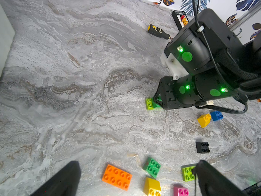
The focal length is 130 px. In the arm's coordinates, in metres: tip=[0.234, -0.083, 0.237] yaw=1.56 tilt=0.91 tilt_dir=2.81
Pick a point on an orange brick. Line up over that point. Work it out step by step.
Orange brick: pixel (116, 177)
Spot straight below the gripper: (101, 156)
Offset right in the image ≈ 0.037 m
Offset up in the image ≈ -0.042 m
Image right, in the arm's axes = (cos(yaw), sin(yaw)) = (cos(1.56), sin(1.56)) = (0.011, 1.000)
Image up, in the arm's axes = (-sin(yaw), cos(yaw)) = (-1.000, 0.011)
Move = offset right × image right + offset up × image up = 0.037 × (0.011, 1.000) + (-0.042) × (-1.000, 0.011) = (0.042, 0.037) m
Goal = tip + move = (0.234, -0.083) + (0.042, 0.037) = (0.276, -0.046) m
Distance to move = √(0.042² + 0.037²) = 0.056 m
Lined up before the move (within 0.02 m)? 0.056 ≥ 0.02, so no
